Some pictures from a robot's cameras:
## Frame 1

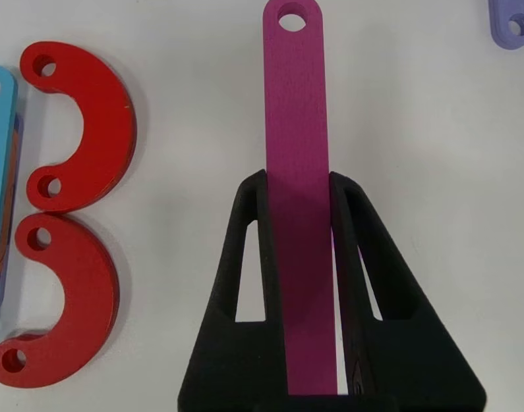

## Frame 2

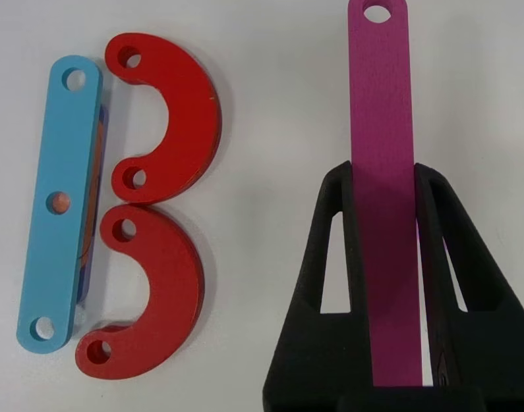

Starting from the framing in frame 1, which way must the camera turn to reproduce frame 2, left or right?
left

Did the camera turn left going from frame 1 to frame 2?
yes

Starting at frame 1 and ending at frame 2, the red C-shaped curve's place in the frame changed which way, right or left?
right

